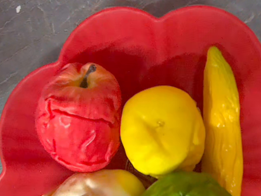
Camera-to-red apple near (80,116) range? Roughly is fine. about 0.18 metres
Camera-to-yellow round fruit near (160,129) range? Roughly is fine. about 0.18 metres
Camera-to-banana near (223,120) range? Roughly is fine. about 0.20 metres
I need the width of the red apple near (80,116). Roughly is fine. about 0.06 metres
